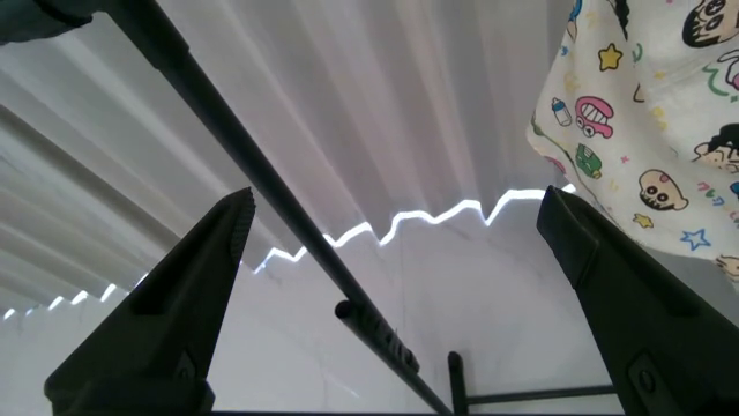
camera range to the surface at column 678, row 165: 36.3 centimeters.
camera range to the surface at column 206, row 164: 100.2 centimeters.
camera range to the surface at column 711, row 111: 28.6 centimeters.
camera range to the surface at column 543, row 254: 111.1 centimeters.
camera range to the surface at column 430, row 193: 121.8 centimeters.
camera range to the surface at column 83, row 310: 160.5 centimeters.
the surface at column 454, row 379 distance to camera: 98.3 centimeters.
